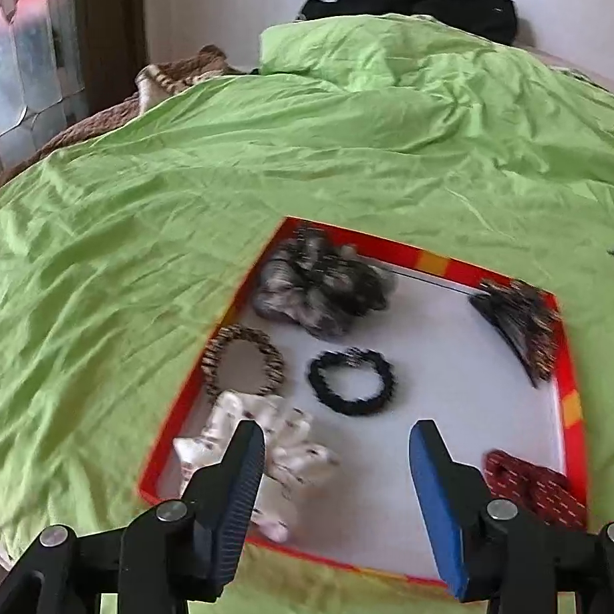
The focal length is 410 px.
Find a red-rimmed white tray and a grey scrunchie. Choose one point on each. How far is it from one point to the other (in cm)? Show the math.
Red-rimmed white tray: at (576, 407), depth ≈ 26.7 cm
Grey scrunchie: at (319, 286), depth ≈ 28.9 cm
Gap in the image plane ≈ 21.1 cm
Depth gap = 28.9 − 26.7 = 2.2 cm
Straight-line distance = √(gap in the image plane² + depth gap²) = √(21.1² + 2.2²) = 21.2 cm
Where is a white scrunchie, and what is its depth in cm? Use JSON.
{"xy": [288, 453], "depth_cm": 21.7}
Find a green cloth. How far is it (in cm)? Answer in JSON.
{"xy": [409, 146], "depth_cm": 54.8}
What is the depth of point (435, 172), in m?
0.52
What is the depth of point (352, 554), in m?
0.21
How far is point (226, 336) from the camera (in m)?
0.28
